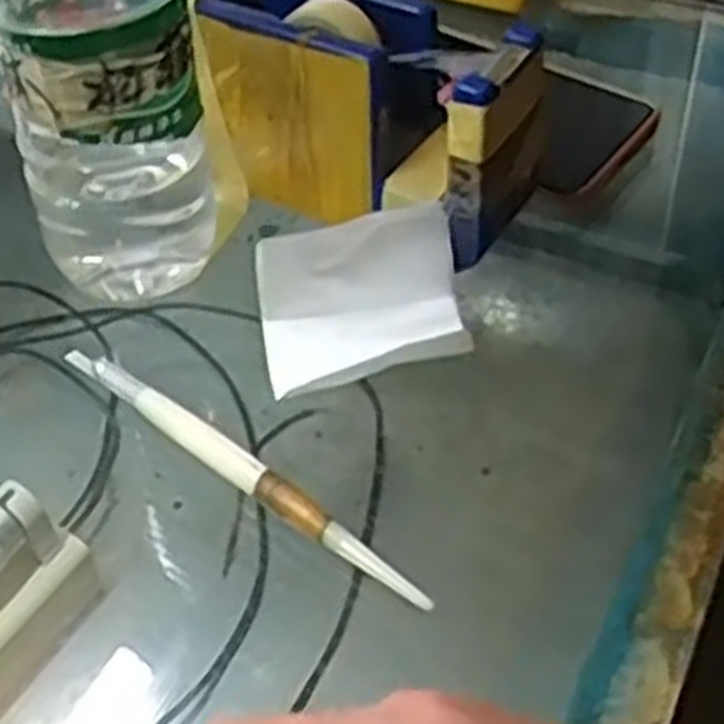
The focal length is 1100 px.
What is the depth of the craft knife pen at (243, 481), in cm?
33.4
